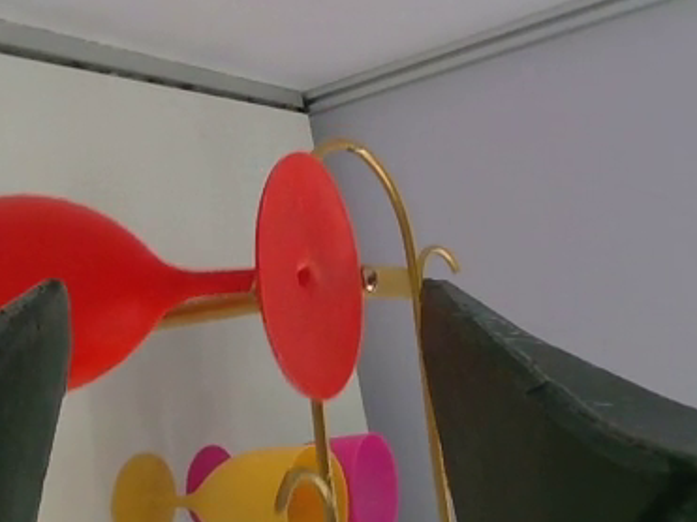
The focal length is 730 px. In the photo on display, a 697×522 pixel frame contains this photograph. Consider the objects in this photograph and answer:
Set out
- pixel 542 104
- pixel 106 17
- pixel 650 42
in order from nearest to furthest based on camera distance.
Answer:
pixel 106 17 → pixel 650 42 → pixel 542 104

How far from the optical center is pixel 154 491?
1.999 feet

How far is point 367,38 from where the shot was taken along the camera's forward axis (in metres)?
0.830

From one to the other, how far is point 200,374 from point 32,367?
59.0 cm

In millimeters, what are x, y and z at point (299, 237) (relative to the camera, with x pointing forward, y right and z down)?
(221, -15, -7)

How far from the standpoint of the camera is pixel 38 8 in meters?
0.555

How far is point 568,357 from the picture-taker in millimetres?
104

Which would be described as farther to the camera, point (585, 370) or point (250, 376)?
point (250, 376)

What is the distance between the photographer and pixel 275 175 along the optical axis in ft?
0.677

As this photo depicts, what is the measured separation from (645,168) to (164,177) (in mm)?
532

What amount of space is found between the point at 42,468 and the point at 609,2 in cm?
85.7

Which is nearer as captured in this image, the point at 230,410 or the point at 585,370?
the point at 585,370

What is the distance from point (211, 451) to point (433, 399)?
0.580 m

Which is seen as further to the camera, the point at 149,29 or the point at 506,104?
the point at 506,104

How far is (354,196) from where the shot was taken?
3.340ft

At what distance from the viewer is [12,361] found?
0.106 meters

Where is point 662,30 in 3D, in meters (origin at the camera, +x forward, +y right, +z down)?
(0.832, 0.343, -0.254)

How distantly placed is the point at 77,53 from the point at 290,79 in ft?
1.168

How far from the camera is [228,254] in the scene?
30.14 inches

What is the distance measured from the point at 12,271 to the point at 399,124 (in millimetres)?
788

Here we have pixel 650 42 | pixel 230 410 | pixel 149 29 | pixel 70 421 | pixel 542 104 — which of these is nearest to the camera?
pixel 70 421

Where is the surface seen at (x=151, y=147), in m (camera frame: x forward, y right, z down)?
(0.682, -0.190, -0.109)

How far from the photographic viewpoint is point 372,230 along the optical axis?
1008mm
